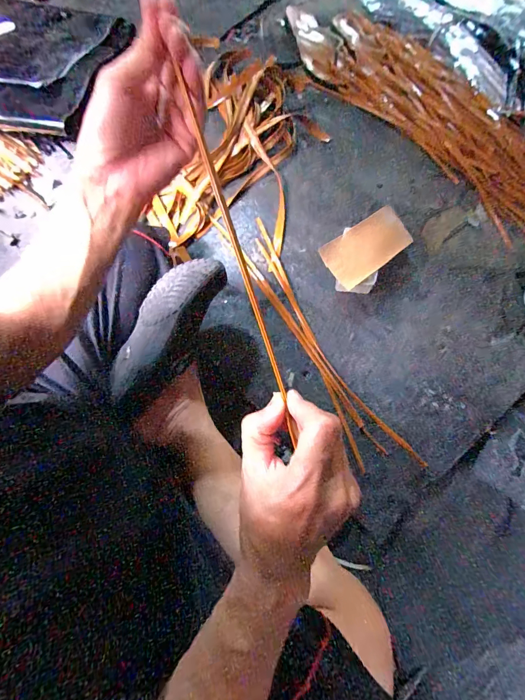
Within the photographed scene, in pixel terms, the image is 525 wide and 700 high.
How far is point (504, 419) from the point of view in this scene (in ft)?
1.842

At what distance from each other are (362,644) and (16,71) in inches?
45.17

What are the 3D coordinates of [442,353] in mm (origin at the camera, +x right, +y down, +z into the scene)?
(302, 5, 579)

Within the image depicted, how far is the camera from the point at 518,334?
0.605 meters

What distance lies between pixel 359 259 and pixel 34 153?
696mm

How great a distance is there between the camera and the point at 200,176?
663 mm

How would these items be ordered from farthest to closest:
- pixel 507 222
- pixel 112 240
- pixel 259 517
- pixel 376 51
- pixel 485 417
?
pixel 376 51
pixel 507 222
pixel 485 417
pixel 112 240
pixel 259 517

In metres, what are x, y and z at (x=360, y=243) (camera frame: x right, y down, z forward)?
(0.167, -0.179, 0.584)

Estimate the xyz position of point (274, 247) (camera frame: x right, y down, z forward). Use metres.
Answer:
(0.023, -0.190, 0.647)

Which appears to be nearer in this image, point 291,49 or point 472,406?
point 472,406

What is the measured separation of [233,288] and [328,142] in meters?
0.387

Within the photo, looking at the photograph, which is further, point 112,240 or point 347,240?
point 347,240

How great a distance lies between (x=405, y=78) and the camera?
74.5 centimetres

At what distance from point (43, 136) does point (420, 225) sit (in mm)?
764

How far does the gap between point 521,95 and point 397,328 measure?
59.0cm

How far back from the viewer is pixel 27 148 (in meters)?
0.726

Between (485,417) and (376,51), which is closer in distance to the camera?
(485,417)

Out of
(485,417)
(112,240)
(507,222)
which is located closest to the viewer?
(112,240)

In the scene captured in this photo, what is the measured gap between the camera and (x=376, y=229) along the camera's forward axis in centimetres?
58.4

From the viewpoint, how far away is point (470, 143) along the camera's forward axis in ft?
2.287

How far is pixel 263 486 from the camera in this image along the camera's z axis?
23.8 cm

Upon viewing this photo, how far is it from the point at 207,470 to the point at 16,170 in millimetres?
725

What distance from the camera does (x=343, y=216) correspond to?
2.188ft
